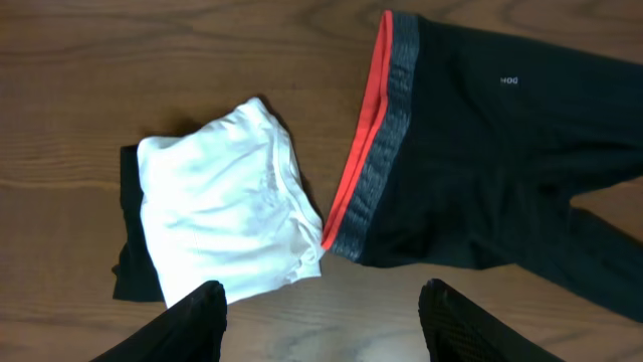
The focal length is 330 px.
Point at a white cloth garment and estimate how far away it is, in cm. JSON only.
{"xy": [231, 220], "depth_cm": 38.2}
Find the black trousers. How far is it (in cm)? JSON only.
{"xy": [500, 117], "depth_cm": 43.9}
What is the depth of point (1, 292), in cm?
47.1
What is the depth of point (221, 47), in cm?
49.1
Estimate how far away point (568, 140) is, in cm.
42.6
